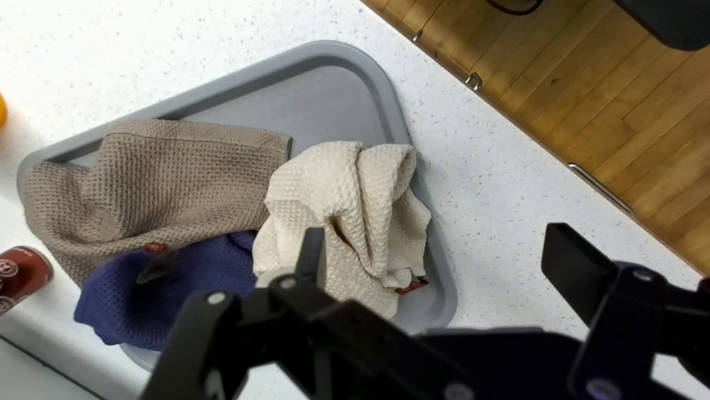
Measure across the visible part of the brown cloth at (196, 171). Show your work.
Real size ~ 24.6 cm
Opposite edges: (29, 226), (289, 141)
Size in pixels = sqrt((289 - 29)**2 + (226 - 141)**2) = 274 px
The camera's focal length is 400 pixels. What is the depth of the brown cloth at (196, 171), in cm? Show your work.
Depth = focal length * real size / size in pixels = 400 * 24.6 / 274 = 35.9 cm
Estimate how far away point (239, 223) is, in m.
0.37
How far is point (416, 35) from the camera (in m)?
1.10
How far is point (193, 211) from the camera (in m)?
0.39
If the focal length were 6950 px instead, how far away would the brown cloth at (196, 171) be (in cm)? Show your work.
Depth = focal length * real size / size in pixels = 6950 * 24.6 / 274 = 624.0 cm
